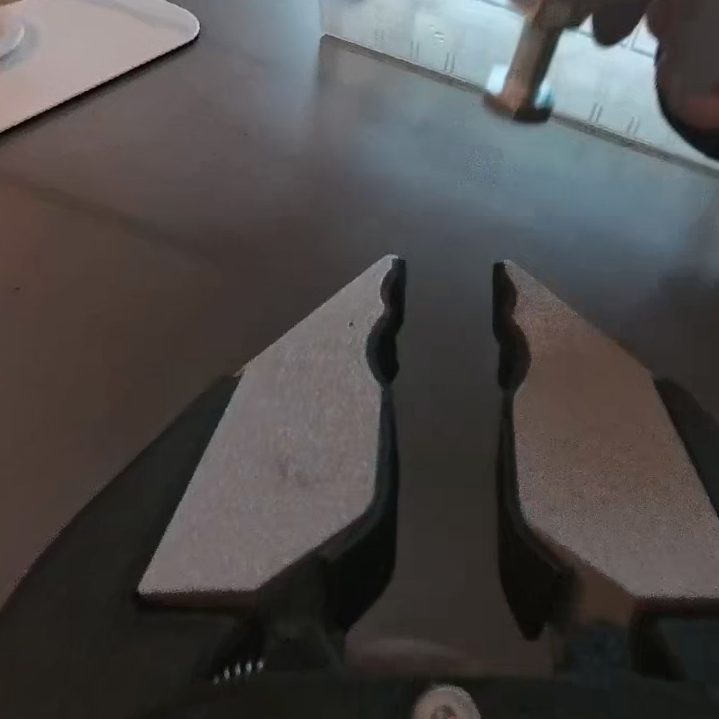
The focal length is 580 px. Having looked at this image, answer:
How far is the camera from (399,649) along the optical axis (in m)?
0.162

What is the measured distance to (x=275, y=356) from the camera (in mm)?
102

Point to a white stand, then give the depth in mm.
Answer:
(84,36), 327 mm

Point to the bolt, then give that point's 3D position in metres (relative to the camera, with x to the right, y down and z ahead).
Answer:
[531, 61], at (0.038, -0.065, 0.117)

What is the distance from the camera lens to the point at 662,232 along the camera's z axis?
27.1 cm

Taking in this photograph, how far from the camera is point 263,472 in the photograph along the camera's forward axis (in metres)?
0.082

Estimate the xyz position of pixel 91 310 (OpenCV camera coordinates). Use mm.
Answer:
(-91, -19, 225)

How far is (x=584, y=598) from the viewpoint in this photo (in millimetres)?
65

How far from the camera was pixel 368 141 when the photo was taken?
0.977ft

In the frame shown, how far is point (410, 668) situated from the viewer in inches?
6.27

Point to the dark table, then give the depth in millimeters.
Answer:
[134,376], 209 millimeters

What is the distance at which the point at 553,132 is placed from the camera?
319mm

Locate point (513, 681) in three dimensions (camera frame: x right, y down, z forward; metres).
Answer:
(0.015, 0.029, 0.054)
